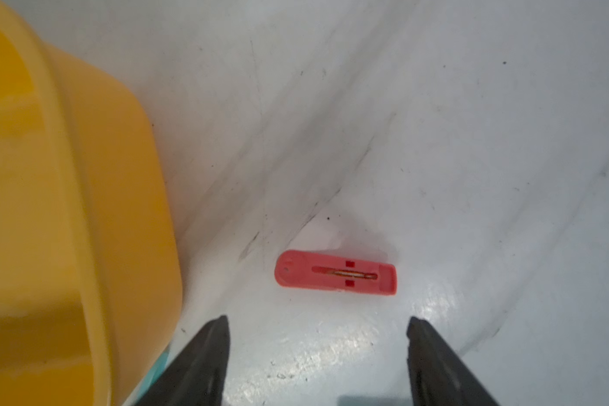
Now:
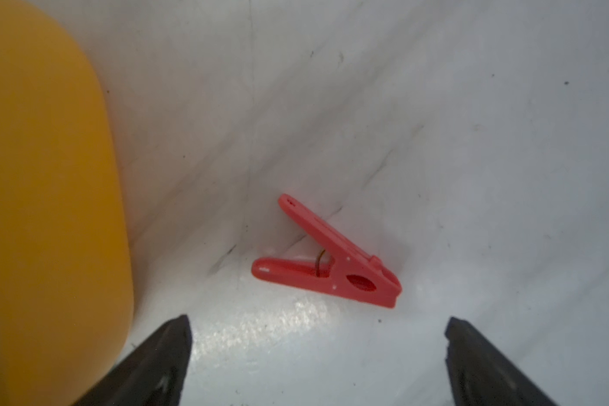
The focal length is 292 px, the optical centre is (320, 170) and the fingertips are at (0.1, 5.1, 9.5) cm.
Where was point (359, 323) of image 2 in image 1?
[367, 302]
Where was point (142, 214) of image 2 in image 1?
[184, 216]
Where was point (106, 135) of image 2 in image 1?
[155, 156]
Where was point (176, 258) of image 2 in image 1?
[213, 250]
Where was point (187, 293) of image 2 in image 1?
[223, 278]
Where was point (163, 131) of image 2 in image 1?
[195, 149]
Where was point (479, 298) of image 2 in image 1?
[467, 251]
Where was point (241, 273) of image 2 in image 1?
[265, 256]
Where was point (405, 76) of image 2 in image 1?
[375, 78]
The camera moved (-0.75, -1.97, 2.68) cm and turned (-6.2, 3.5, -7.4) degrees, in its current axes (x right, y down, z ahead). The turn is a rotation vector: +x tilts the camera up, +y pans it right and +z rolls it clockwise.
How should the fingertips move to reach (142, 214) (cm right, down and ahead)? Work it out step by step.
In image 1: (184, 216)
Lens distortion: small
Without the rotation = (184, 216) rotated by (6.2, -3.5, 7.4) degrees = (160, 166)
Disparity in y = 166 - 214 = -48 px
Pixels from centre = 166 - 170 = -4 px
Depth = (focal length * move down - pixels from centre * move ahead) / disparity = (292 * (-1.97) - (-4) * 2.68) / (-48) = (-575.24 - (-10.72)) / (-48) = -564.52 / (-48) = 11.8 cm
Right of the camera = (x - centre x) * depth / focal length = (142 - 320) * 11.8 / 292 = -7.2 cm
Down from the camera = (y - centre y) * depth / focal length = (214 - 170) * 11.8 / 292 = 1.8 cm
From the fingertips = (right, down, depth) - fingertips = (-7.2, 1.8, 11.8) - (0.1, 5.1, 9.5) = (-7.3, -3.3, 2.3) cm
Between the fingers? no
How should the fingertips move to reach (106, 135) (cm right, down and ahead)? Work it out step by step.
In image 1: (155, 156)
Lens distortion: small
Without the rotation = (155, 156) rotated by (6.2, -3.5, 7.4) degrees = (133, 99)
Disparity in y = 99 - 135 = -36 px
Pixels from centre = 99 - 170 = -71 px
Depth = (focal length * move down - pixels from centre * move ahead) / disparity = (292 * (-1.97) - (-71) * 2.68) / (-36) = (-575.24 - (-190.28)) / (-36) = -384.96 / (-36) = 10.7 cm
Right of the camera = (x - centre x) * depth / focal length = (106 - 320) * 10.7 / 292 = -7.8 cm
Down from the camera = (y - centre y) * depth / focal length = (135 - 170) * 10.7 / 292 = -1.3 cm
From the fingertips = (right, down, depth) - fingertips = (-7.8, -1.3, 10.7) - (0.1, 5.1, 9.5) = (-7.9, -6.4, 1.2) cm
Between the fingers? no
